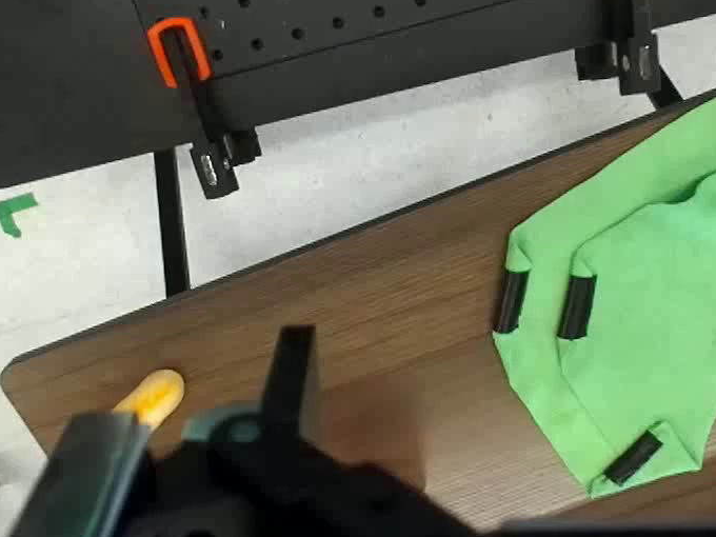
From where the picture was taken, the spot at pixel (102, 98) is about 51.0 centimeters away.
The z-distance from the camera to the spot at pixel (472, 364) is 57.3 centimeters.
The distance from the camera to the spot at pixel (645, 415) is 57.6 centimeters.
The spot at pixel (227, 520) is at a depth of 11.7 centimeters.
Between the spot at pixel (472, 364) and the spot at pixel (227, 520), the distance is 46.9 centimeters.
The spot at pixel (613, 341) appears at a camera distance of 55.4 centimeters.
